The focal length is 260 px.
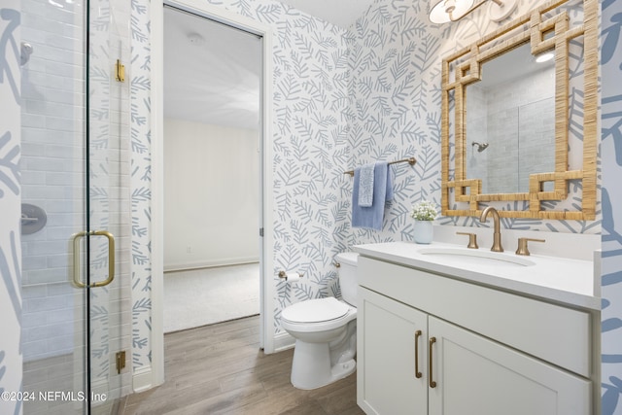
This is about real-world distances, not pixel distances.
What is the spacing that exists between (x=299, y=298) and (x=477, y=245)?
50.4 inches

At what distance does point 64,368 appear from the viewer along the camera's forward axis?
90 centimetres

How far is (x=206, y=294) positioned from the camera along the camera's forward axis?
307 cm

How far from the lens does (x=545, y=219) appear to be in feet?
3.45

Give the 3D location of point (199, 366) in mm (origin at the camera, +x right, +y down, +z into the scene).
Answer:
(-735, 1053, 1718)

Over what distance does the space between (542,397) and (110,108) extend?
1998 mm

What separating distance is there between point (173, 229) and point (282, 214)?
3044 millimetres

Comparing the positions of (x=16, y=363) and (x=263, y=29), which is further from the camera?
(x=263, y=29)

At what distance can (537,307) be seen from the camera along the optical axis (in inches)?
26.2

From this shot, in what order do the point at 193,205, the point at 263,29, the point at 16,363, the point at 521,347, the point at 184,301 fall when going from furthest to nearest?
the point at 193,205
the point at 184,301
the point at 263,29
the point at 521,347
the point at 16,363

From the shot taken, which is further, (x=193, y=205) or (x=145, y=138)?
(x=193, y=205)

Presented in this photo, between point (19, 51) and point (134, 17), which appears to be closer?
point (19, 51)

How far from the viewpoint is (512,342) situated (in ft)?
2.35

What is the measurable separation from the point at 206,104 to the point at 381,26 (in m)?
2.65

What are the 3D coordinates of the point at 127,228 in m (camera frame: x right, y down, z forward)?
(-1.04, 0.12, 1.47)

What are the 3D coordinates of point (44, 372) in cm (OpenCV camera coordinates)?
(-81, 50, 79)

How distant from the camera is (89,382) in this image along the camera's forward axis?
3.30ft

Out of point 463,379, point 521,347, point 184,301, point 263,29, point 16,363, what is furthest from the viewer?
point 184,301

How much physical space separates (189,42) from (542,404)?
3040 millimetres

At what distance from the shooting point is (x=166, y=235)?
4.18m

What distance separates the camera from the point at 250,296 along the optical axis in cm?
303

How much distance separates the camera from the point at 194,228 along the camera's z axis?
4348mm

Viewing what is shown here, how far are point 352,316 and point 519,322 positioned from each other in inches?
39.3
